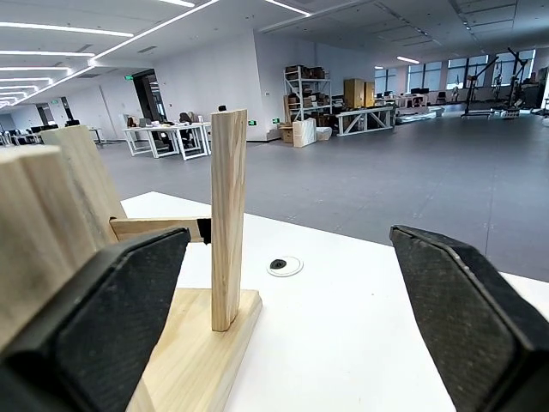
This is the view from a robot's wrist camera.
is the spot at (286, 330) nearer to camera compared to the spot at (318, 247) Yes.
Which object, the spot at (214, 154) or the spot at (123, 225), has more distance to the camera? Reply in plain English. Looks like the spot at (123, 225).
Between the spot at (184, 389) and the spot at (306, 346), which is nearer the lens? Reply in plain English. Going with the spot at (184, 389).
